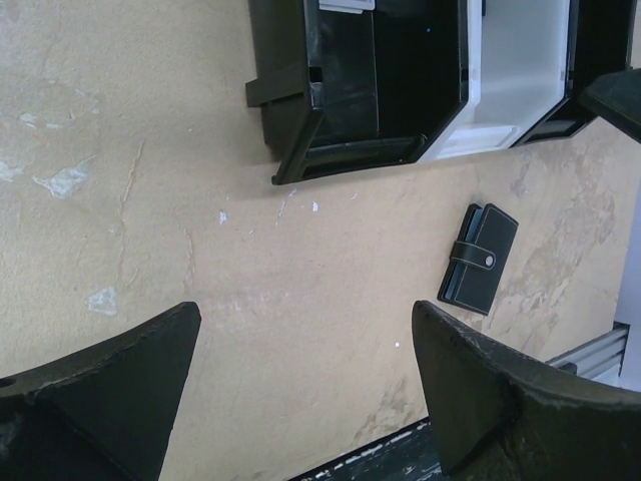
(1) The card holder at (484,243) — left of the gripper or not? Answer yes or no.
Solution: no
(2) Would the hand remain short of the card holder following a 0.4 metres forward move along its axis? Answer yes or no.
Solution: no
